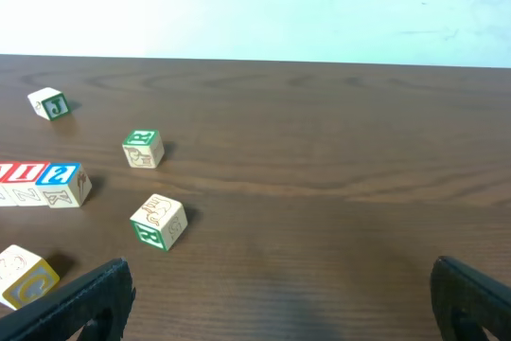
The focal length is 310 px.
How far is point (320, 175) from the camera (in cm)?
32.6
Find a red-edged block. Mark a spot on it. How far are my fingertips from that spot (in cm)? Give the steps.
Where the fingertips would meet: pixel (275, 282), depth ≈ 9.5 cm
Red-edged block: pixel (24, 175), depth ≈ 27.5 cm
Ahead = object depth - fingertip depth = 27.5 - 9.5 = 18.0 cm
Right of the fingertips ≈ -22.8 cm
Down from the fingertips ≈ -2.9 cm
Straight-line distance = √(ahead² + right² + down²) = √(18.0² + (-22.8)² + (-2.9)²) = 29.2 cm
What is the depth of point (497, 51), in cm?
55.0
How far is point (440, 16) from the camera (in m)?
0.521
